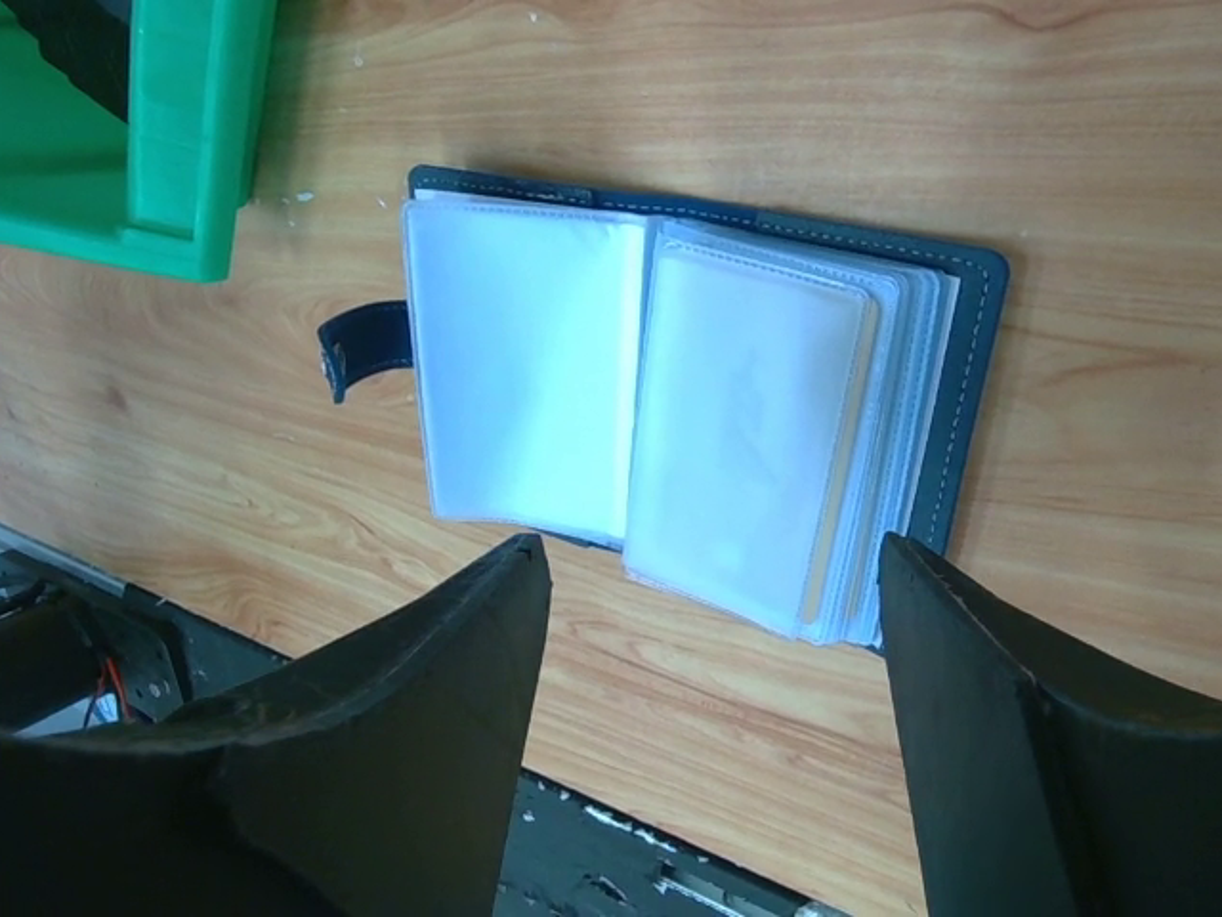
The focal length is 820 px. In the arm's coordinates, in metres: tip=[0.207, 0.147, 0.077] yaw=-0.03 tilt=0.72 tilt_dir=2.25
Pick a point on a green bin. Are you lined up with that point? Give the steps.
Green bin: pixel (42, 176)
Spot straight below the gripper: (803, 461)
Offset right in the picture ≈ -0.239 m
Offset up in the picture ≈ 0.065 m
Picture right, in the arm's axes = (cos(yaw), sin(yaw)) = (cos(-0.03), sin(-0.03)) = (1.000, -0.030)
Picture up, in the arm's axes = (-sin(yaw), cos(yaw)) = (0.030, 1.000)
Move = offset right * picture right + offset up * picture up = -0.239 * (1.000, -0.030) + 0.065 * (0.030, 1.000) = (-0.237, 0.072) m
New position = tip + move = (0.207, 0.147) + (-0.237, 0.072) = (-0.030, 0.219) m
Distance to move = sqrt((-0.237)^2 + 0.072^2) = 0.248 m
Lined up (within 0.02 m)? 0.248 >= 0.02, so no
